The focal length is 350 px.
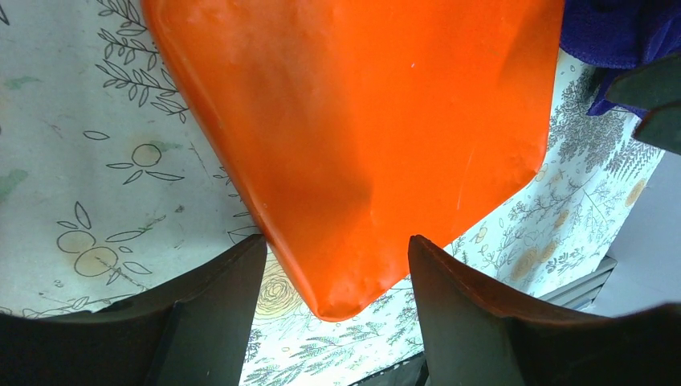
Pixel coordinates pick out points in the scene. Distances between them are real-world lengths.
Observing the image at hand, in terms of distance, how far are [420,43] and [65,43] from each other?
0.118 metres

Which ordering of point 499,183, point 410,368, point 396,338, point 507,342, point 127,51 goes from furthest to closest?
point 410,368 → point 396,338 → point 499,183 → point 127,51 → point 507,342

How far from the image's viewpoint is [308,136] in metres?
0.130

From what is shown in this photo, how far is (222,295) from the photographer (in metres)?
0.095

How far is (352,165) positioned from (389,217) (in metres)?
0.042

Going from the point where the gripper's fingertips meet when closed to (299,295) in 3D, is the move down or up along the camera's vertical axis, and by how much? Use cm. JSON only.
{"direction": "down", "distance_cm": 3.0}

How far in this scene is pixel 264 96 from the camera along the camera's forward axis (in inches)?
4.53

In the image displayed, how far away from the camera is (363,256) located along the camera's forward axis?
17.6cm

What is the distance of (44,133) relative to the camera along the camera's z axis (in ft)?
0.311

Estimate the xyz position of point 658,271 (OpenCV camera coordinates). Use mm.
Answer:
(450, 106, 486)

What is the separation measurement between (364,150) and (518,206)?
0.177 m

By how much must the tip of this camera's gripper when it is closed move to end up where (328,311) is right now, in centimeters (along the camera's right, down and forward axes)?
(-0.5, 4.1, 3.0)

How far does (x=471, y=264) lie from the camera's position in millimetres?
269

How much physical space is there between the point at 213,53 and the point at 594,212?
41.8cm

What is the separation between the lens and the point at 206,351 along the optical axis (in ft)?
0.277

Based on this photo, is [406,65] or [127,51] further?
[406,65]

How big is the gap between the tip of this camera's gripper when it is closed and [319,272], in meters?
0.025

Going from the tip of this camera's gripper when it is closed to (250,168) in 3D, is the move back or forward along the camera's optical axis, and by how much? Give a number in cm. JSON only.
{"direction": "back", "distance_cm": 2.6}

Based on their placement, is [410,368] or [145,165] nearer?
[145,165]

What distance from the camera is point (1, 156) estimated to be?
92mm

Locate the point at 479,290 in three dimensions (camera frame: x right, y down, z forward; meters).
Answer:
(0.034, 0.023, 0.085)

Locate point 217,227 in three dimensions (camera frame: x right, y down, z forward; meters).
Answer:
(-0.049, 0.012, 0.136)

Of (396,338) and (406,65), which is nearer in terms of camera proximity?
(406,65)

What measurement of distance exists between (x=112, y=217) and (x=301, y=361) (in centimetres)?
14.0

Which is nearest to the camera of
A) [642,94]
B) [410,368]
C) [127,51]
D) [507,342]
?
[507,342]

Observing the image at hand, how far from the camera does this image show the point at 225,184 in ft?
0.429

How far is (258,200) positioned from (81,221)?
5.6 cm
